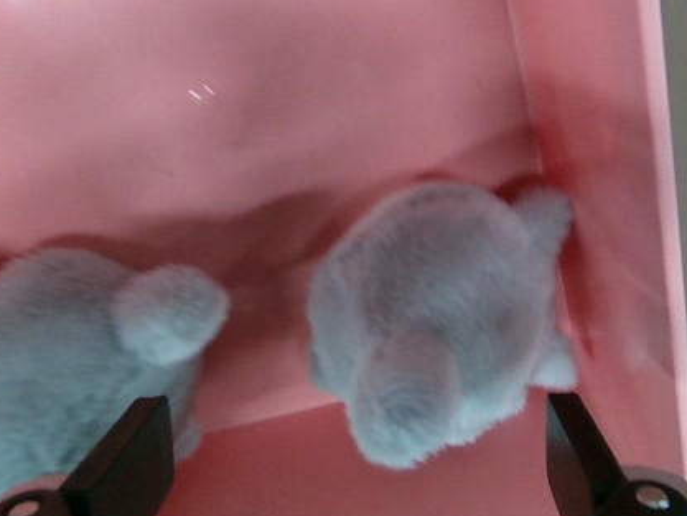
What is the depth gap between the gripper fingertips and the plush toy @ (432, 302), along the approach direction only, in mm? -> About 33 mm.
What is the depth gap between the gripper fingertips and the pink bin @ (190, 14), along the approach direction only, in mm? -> About 63 mm.
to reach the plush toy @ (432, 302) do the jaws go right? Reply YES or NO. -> YES
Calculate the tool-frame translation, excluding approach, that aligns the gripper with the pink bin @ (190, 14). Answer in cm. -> Shift 5.9 cm left and 10.7 cm up.
